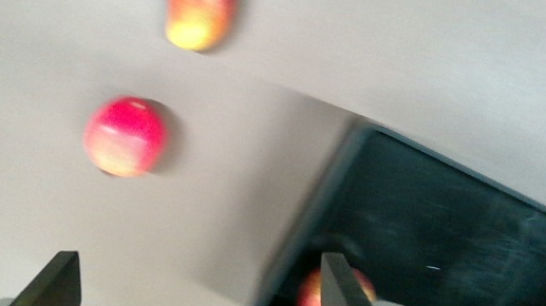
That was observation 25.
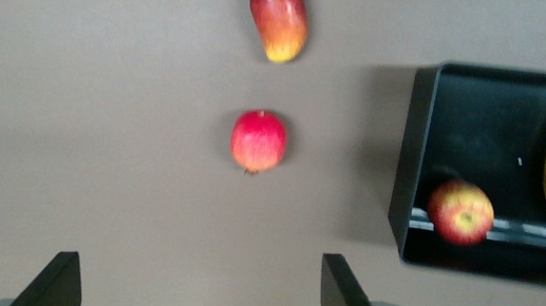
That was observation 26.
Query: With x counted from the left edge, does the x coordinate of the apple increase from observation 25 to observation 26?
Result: Yes
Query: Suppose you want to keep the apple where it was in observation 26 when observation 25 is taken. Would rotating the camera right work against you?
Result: Yes
